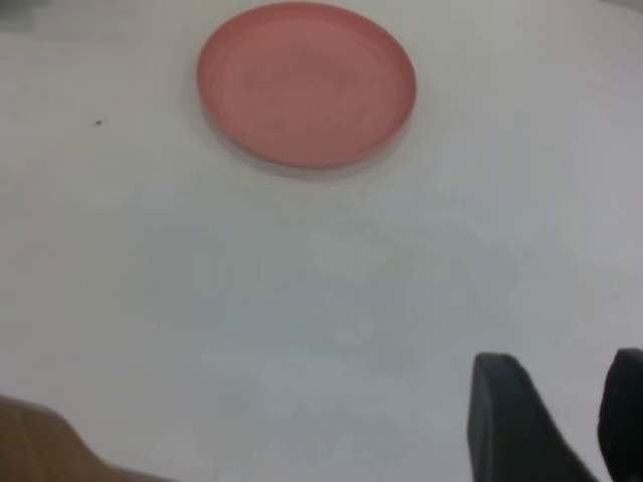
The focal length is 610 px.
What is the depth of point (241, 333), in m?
0.45
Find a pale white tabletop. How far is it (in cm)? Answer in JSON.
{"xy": [302, 301], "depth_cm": 47.1}
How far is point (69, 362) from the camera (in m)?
0.43
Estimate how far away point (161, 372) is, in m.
0.43
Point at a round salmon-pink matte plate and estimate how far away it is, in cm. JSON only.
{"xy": [306, 82], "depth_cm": 58.5}
